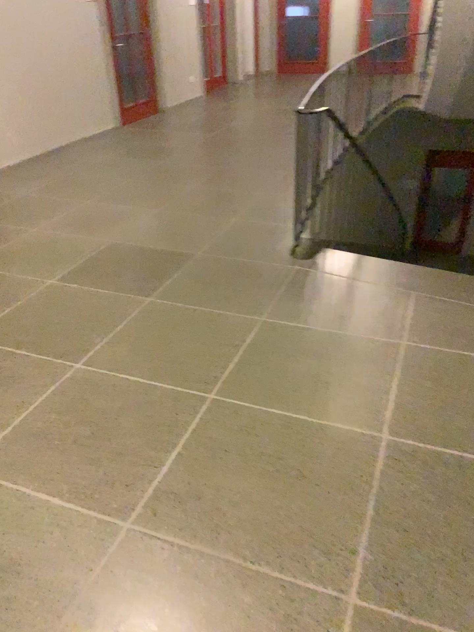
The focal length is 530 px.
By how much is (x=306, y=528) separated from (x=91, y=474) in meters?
0.78

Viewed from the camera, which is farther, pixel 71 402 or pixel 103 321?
pixel 103 321

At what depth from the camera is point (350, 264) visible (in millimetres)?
3307

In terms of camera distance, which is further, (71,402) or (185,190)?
(185,190)

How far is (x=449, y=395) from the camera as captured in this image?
219 centimetres

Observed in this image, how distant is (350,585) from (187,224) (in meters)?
2.96

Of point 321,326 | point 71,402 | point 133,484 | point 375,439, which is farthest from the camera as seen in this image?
point 321,326

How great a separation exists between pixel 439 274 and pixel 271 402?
5.10ft

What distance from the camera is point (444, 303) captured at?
283 centimetres

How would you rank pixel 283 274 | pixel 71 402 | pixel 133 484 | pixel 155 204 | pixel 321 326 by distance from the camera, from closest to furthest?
pixel 133 484
pixel 71 402
pixel 321 326
pixel 283 274
pixel 155 204

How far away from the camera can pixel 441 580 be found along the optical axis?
4.91ft

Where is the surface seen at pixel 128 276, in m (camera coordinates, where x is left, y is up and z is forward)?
(0.67, 0.20, 3.26)

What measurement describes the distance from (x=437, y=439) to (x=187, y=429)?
0.95 meters

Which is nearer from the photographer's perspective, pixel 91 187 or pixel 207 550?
pixel 207 550

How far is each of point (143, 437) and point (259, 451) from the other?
1.49 ft

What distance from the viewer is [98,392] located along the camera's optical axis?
89.7 inches

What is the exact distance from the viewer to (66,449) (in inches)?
78.3

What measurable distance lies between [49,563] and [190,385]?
0.92m

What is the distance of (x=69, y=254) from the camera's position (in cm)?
359

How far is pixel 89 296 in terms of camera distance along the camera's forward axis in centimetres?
306

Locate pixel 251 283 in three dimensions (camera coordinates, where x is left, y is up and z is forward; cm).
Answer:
(-9, 15, 312)

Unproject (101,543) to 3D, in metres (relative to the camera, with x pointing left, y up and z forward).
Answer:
(0.42, -0.73, 1.63)

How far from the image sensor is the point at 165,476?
73.1 inches
